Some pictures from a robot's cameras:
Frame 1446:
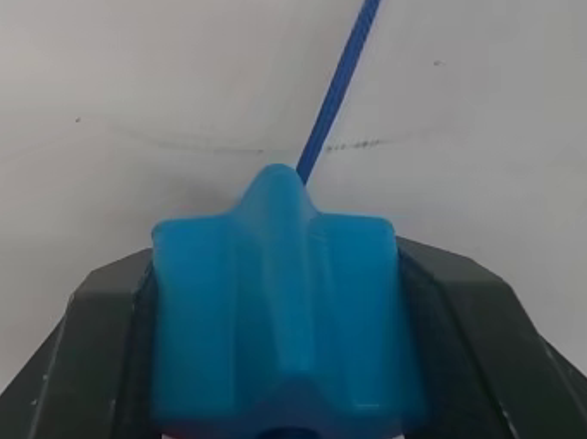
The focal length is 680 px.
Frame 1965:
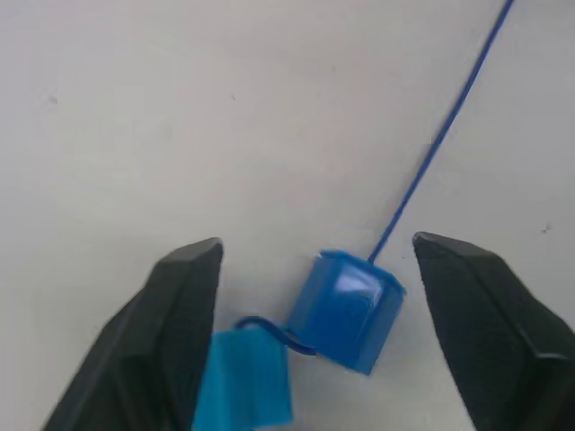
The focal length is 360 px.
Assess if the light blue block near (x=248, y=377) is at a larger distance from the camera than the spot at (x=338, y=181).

no

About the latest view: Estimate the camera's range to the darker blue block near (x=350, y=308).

0.103 m

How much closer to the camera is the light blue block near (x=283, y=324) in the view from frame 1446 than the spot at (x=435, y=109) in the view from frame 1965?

0.061 m

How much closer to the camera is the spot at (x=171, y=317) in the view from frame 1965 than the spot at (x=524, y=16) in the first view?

0.055 m

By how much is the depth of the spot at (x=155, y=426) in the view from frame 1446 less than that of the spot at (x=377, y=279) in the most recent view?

0.029 m

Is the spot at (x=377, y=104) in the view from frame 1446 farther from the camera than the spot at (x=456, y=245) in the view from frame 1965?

yes

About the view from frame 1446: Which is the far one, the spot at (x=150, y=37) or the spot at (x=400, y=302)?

the spot at (x=150, y=37)

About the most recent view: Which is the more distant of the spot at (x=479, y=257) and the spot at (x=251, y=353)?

the spot at (x=251, y=353)

